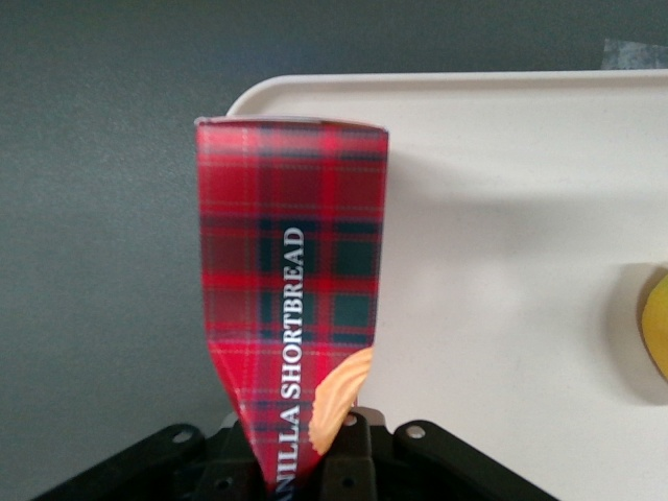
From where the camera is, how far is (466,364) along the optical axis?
210 mm

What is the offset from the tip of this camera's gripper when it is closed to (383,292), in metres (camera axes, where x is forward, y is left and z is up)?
(0.037, -0.035, 0.034)

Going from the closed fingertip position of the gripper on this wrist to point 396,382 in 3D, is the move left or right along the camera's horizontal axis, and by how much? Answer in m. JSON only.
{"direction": "right", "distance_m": 0.043}

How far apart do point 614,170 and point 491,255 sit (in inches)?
2.81

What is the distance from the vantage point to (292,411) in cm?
10.2

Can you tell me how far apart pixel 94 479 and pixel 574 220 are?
0.214 meters

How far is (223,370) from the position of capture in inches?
3.92

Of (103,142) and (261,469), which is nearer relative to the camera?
(261,469)

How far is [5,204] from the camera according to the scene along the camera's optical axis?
0.187 meters

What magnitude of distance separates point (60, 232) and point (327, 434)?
0.165 meters

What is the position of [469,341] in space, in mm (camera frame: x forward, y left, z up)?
(208, -68, -44)

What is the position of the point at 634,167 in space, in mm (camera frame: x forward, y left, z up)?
(195, -144, 43)

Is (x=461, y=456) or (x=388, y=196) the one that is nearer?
(x=461, y=456)

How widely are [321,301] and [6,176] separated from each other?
17.8cm

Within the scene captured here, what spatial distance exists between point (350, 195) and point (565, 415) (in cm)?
20.2

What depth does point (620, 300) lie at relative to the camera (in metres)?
0.207

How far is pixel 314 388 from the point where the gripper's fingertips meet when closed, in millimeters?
66

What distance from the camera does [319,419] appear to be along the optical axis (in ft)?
0.336

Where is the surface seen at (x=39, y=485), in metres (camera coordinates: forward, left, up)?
(0.214, 0.158, -0.122)

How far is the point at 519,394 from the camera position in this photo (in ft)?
0.703

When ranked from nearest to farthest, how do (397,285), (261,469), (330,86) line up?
1. (261,469)
2. (330,86)
3. (397,285)

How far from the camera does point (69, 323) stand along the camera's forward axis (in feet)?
0.650

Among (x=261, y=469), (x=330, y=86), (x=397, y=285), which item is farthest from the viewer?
(x=397, y=285)

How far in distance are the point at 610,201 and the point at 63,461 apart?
1.016ft

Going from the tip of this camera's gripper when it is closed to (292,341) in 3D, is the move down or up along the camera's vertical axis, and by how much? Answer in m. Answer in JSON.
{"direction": "up", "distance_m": 0.032}

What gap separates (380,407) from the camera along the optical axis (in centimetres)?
21.2
